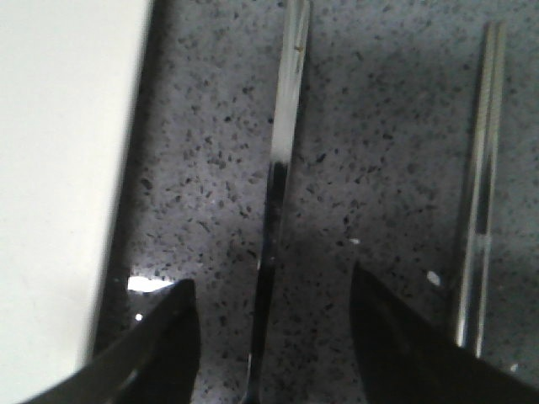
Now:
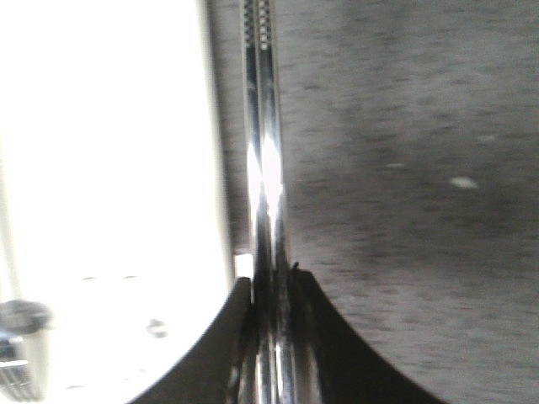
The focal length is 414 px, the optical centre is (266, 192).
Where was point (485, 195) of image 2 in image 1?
[460, 301]
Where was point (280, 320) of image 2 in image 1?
moved
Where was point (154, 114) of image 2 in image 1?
[45, 109]
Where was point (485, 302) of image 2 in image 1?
out of view
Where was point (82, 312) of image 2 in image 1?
out of view
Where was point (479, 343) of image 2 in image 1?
out of view
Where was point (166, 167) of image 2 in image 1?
[45, 184]
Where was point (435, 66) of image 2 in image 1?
[424, 127]
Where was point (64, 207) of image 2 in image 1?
out of view
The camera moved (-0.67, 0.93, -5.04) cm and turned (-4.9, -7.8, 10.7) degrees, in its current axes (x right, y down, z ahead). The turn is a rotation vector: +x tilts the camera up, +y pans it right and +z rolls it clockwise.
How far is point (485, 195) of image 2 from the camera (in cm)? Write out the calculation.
Match in image 1: (460, 301)
Lens distortion: small
With the camera's turn undone = (460, 301) rotated by (4.9, 7.8, -10.7) degrees = (545, 226)
Shift in x = 545 - 485 = 60 px
Pixels from centre = 545 - 266 = 279 px
Depth = (focal length × move right - pixels from centre × move ahead) / shift = (414 × (-0.67) - 279 × (-5.04)) / 60 = (-277.38 - (-1406.16)) / 60 = 1128.78 / 60 = 18.8 cm
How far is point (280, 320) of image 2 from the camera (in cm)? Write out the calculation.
Match in image 1: it moved, so can't triangulate
Depth ≈ 10.0 cm
